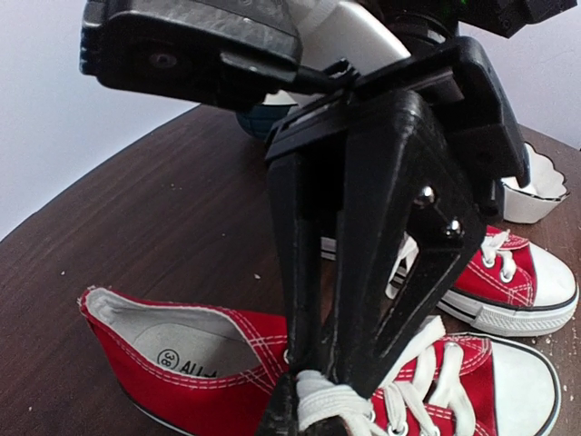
Input: How much left-right adjustment before the fingers are lined up with the shoe @ (198,367)?
Output: 2.2 inches to the left, approximately.
Input: How far are the gripper fingertips from the insole?
Output: 3.6 inches away.
Input: State the lateral offset of the white rubber toe cap @ (556,279) with respect to the gripper tips.
Output: Around 6.9 inches to the right.
Input: Teleop check — nudging the hand 1.1 inches forward, would it still be short of the white rubber toe cap @ (556,279)? Answer yes or no.
Output: yes
